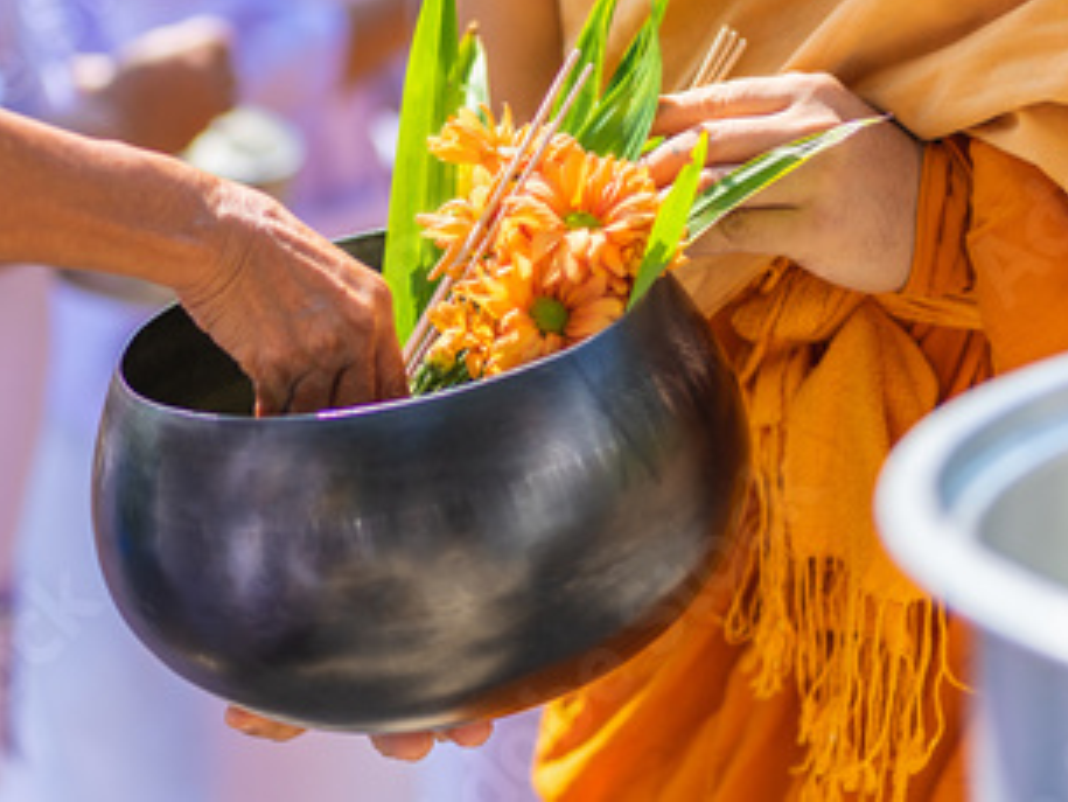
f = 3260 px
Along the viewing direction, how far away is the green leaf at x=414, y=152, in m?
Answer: Around 1.37 metres.
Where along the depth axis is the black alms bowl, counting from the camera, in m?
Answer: About 1.16 metres from the camera.
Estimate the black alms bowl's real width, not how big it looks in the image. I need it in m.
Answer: Best guess: 0.23 metres.
